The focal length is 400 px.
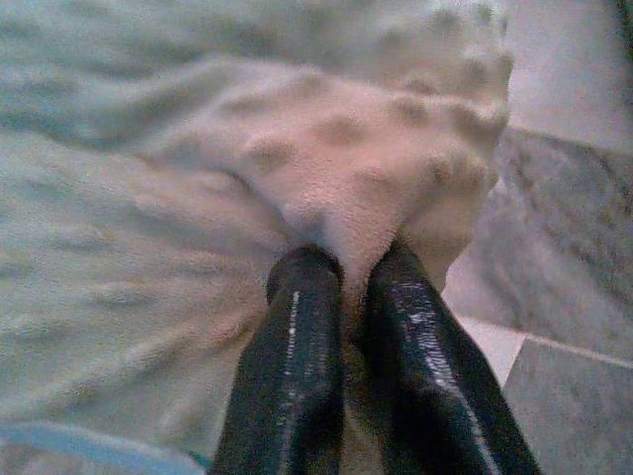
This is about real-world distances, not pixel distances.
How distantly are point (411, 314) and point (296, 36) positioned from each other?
3.92 inches

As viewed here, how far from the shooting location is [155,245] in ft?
0.349

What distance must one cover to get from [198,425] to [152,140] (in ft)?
0.264

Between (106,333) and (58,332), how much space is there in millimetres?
11

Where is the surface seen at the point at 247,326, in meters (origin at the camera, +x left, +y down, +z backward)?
(0.018, 0.023, -0.100)

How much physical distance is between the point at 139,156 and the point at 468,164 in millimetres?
93

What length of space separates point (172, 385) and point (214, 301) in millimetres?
22

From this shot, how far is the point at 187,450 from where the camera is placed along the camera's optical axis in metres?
0.091

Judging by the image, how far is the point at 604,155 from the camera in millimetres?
584

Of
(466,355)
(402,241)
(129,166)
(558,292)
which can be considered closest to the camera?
(466,355)

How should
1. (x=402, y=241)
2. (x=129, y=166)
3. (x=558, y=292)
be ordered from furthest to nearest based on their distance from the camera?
(x=558, y=292) > (x=129, y=166) > (x=402, y=241)

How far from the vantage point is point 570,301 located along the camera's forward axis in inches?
19.95

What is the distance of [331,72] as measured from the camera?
12.7cm

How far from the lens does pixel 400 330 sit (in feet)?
0.207

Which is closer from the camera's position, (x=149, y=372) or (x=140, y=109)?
(x=149, y=372)

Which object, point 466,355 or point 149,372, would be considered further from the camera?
point 149,372

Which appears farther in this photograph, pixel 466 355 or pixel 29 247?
pixel 29 247

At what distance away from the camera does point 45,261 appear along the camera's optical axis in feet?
0.338

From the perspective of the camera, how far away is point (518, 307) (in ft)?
1.647

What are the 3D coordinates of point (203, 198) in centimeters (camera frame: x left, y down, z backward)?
(3.1, -1.0, -10.9)

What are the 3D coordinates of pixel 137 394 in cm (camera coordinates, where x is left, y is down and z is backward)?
(4.2, 3.7, -9.4)

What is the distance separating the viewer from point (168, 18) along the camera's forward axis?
0.409 ft

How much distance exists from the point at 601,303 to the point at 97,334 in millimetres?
582
